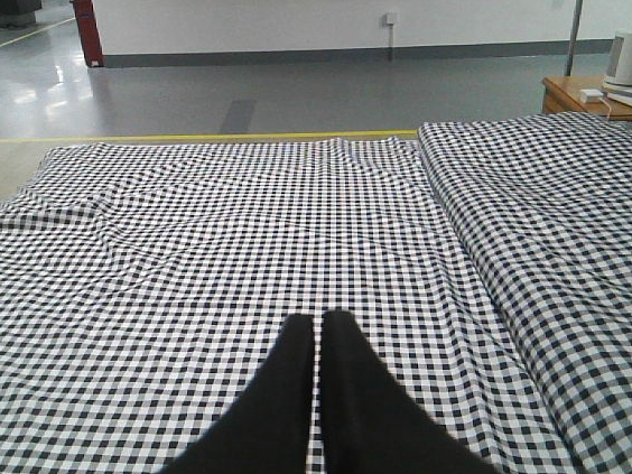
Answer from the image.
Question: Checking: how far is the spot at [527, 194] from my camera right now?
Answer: Roughly 104.5 centimeters

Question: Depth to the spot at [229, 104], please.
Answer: Roughly 371.0 centimeters

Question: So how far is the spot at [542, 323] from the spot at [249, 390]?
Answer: Roughly 70.1 centimeters

